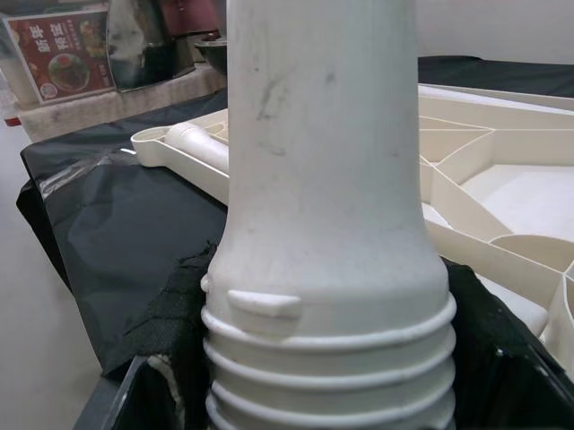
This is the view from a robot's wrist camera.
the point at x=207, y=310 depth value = 7 centimetres
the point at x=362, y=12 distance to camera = 6 centimetres
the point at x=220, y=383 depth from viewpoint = 7 centimetres
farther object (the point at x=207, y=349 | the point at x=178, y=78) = the point at x=178, y=78
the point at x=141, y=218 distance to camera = 35 centimetres
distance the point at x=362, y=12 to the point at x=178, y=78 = 111 centimetres
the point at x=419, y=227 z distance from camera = 7 centimetres
